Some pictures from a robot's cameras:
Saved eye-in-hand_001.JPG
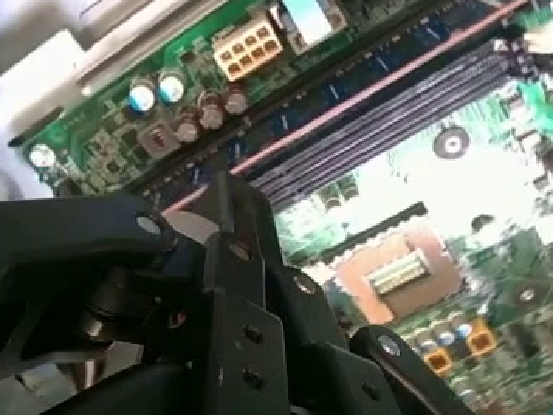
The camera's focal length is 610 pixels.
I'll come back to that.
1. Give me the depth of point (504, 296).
247 millimetres
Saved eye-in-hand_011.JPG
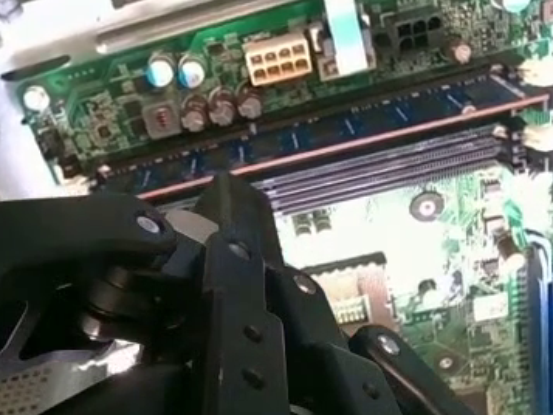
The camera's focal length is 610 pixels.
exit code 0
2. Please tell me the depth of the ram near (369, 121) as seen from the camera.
182 millimetres
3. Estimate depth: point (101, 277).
101 millimetres
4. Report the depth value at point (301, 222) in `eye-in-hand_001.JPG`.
223 millimetres
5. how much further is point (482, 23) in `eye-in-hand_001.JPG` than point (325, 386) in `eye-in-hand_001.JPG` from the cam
65 millimetres
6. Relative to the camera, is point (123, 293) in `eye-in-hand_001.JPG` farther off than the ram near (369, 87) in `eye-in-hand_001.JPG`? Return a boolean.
false
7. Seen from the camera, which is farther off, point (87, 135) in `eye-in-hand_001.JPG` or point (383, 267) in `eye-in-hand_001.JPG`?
point (383, 267) in `eye-in-hand_001.JPG`
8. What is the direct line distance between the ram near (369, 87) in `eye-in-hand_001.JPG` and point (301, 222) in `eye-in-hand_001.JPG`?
70 millimetres
